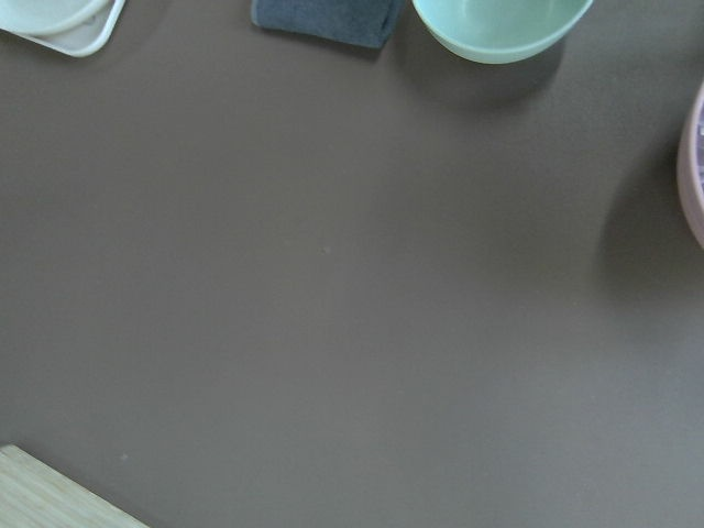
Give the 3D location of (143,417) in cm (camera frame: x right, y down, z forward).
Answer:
(-17.9, 13.2, 43.4)

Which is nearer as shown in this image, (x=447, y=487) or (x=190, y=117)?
(x=447, y=487)

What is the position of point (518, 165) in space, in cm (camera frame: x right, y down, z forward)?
(12.7, -7.5, 39.1)

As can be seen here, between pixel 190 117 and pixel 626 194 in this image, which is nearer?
pixel 626 194

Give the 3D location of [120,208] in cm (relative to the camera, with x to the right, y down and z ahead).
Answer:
(-21.0, -4.9, 45.9)

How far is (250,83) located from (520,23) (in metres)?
0.228

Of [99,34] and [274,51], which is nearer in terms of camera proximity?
[274,51]

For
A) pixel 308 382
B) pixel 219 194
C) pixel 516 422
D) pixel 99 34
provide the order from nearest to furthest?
pixel 516 422
pixel 308 382
pixel 219 194
pixel 99 34

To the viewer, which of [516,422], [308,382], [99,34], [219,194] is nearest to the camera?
[516,422]

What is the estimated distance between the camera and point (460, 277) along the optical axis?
15.40 inches

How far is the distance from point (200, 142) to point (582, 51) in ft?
1.055

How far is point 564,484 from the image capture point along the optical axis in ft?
1.184

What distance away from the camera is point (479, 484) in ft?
1.223

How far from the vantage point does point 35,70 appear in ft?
1.623

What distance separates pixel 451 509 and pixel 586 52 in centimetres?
36.0

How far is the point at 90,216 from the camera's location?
464 mm

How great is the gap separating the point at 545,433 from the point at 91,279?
39.9 centimetres

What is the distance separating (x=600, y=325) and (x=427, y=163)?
17.7 cm

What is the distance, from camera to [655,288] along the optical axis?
1.189 ft

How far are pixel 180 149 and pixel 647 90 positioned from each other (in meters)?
0.381

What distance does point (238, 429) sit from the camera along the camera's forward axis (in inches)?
16.35

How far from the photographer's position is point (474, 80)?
40.5 cm

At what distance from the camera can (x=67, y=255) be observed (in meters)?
0.465
